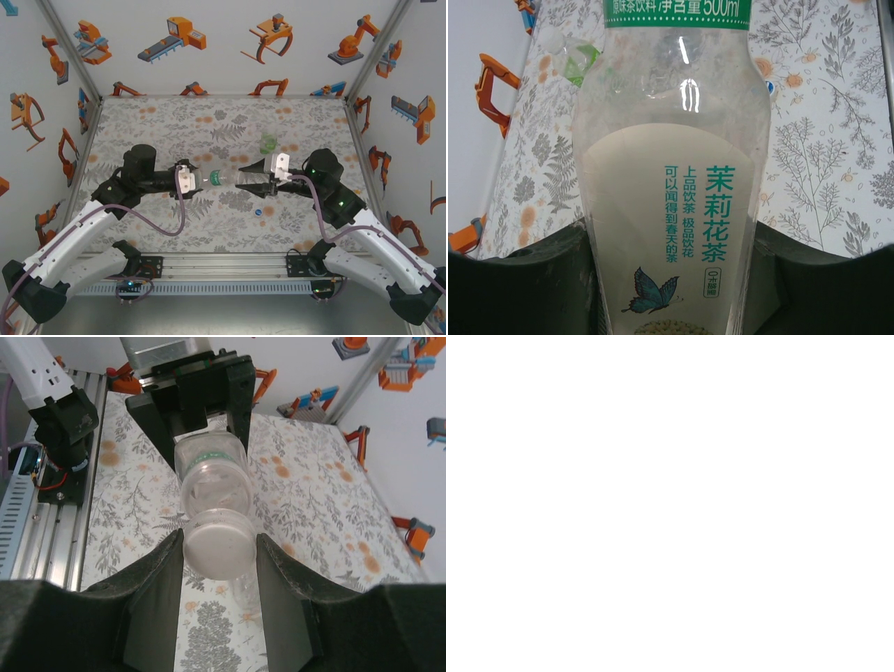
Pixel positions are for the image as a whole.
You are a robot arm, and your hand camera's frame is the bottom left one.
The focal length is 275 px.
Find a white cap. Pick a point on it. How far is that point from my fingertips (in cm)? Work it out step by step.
Where the fingertips would meet: at (220, 538), depth ≈ 14.9 cm
White cap: at (217, 547), depth ≈ 13.9 cm
Forward = object depth − fingertip depth = 13.9 − 14.9 = -1.0 cm
Right of the fingertips ≈ -0.2 cm
Down from the fingertips ≈ 0.3 cm
Total distance = √(forward² + right² + down²) = √((-1.0)² + (-0.2)² + 0.3²) = 1.1 cm
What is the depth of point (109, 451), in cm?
57.5
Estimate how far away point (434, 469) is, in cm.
64.9
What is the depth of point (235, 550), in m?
0.140
